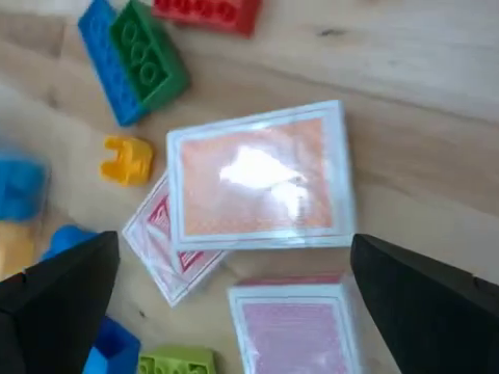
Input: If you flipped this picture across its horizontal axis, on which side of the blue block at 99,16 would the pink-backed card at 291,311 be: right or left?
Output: right
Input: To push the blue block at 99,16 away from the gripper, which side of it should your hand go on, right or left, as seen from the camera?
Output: right
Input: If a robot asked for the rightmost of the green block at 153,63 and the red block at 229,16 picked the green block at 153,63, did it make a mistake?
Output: yes
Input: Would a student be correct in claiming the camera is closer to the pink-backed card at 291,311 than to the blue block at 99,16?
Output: yes
